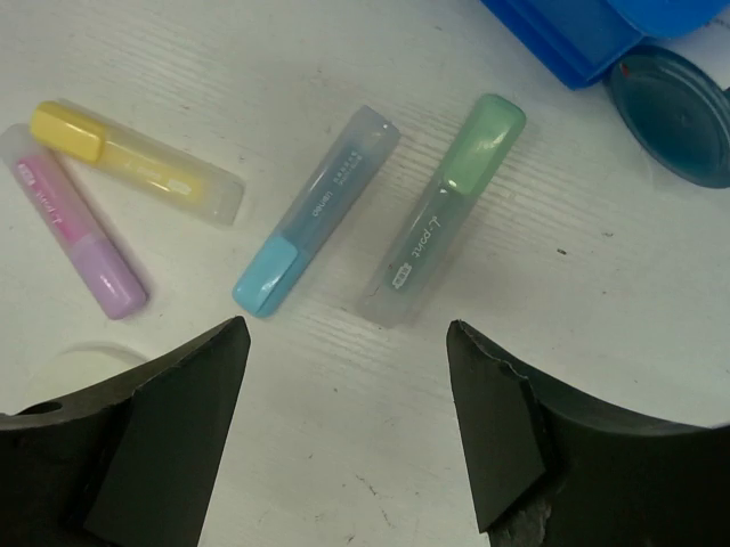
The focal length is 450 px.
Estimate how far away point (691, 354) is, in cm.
20.9
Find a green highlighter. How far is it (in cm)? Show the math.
Pixel: (451, 204)
Opposite edges: (376, 321), (508, 100)
Span in the image = √((508 − 376)² + (321 − 100)²) = 257 px
Real span ≈ 12.0 cm
Depth = focal length × real span / span in the image = 450 × 12.0 / 257 = 21.0 cm
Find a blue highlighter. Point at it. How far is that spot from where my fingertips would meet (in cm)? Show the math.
Where the fingertips would meet: pixel (346, 330), depth ≈ 14.9 cm
Blue highlighter: pixel (316, 211), depth ≈ 21.3 cm
Ahead = object depth − fingertip depth = 21.3 − 14.9 = 6.4 cm
Right of the fingertips ≈ -1.7 cm
Down from the fingertips ≈ -4.9 cm
Distance = √(ahead² + right² + down²) = √(6.4² + (-1.7)² + (-4.9)²) = 8.2 cm
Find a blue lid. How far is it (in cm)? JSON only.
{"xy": [674, 114], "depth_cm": 16.1}
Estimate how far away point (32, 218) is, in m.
0.256
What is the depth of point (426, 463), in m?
0.240
